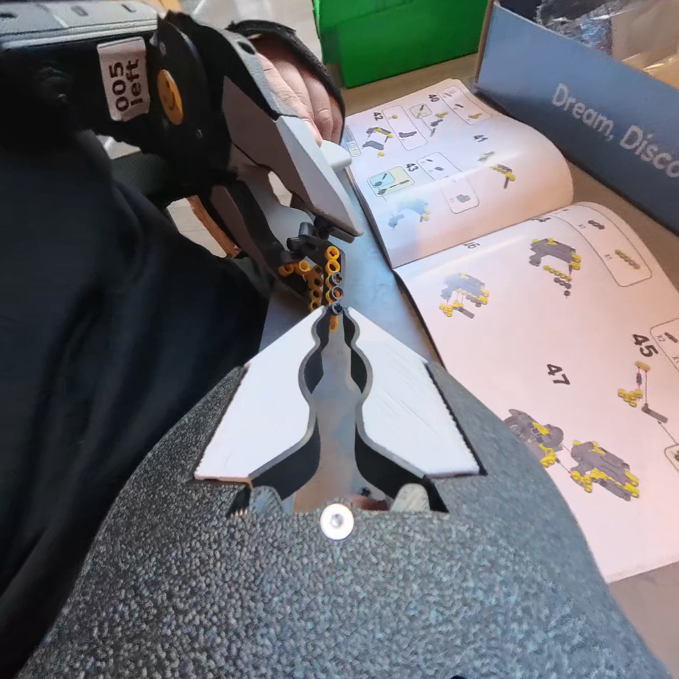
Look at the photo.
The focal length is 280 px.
- Please tell me whether the spot at pixel column 381, row 193 or the spot at pixel column 250, row 390 is farther from the camera.
= spot at pixel column 381, row 193
- Give an estimate of the distance between the spot at pixel column 222, row 207 and the spot at pixel column 250, row 390. (in cm)
= 15.7
- Compute the norm of the vector from the spot at pixel column 29, row 531 to the spot at pixel column 492, row 93. (in cm)
= 41.4
- Find the depth of the spot at pixel column 222, row 207. (in cm)
= 19.2
